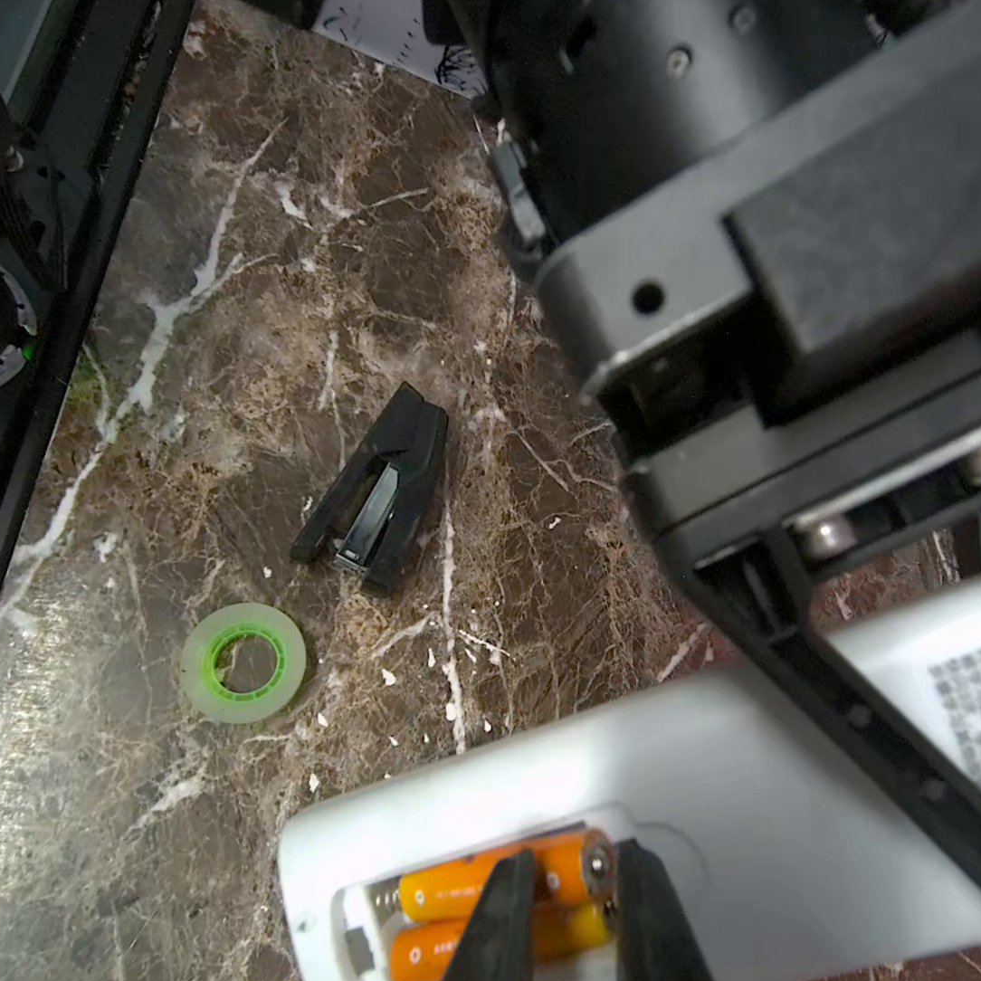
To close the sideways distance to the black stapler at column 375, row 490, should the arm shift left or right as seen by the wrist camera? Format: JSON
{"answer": "left"}
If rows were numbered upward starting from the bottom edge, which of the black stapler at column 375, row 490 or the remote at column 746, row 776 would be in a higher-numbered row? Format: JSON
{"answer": "the black stapler"}
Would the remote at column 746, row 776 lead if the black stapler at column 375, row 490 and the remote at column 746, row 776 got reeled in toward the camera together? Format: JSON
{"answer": "yes"}
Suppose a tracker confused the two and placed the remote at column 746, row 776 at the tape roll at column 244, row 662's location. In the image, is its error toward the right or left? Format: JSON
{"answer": "left"}
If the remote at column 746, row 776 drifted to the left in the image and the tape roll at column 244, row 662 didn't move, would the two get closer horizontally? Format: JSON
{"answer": "yes"}
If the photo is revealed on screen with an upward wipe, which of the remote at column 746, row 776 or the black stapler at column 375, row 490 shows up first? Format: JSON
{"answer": "the remote"}
